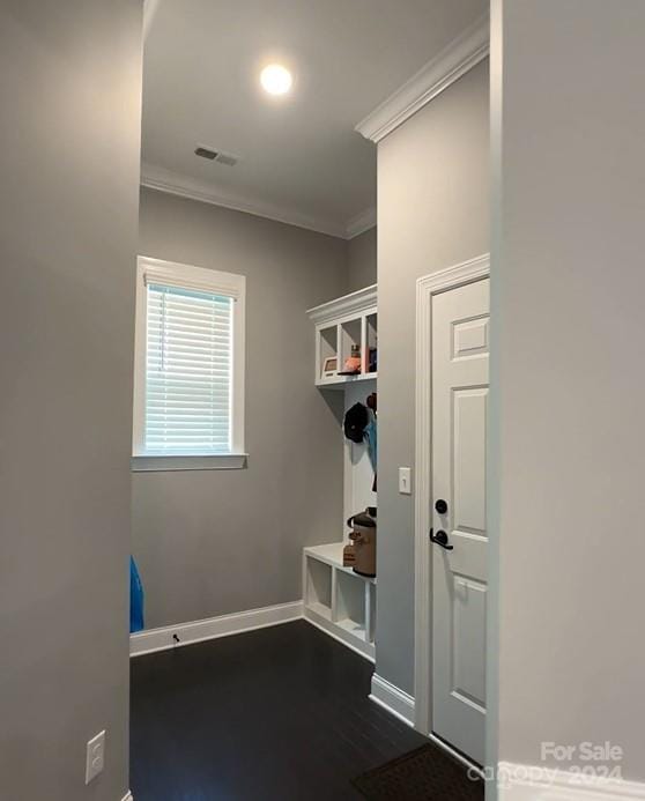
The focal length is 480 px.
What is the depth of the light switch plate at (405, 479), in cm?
250.4
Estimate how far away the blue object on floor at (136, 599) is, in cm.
201.0
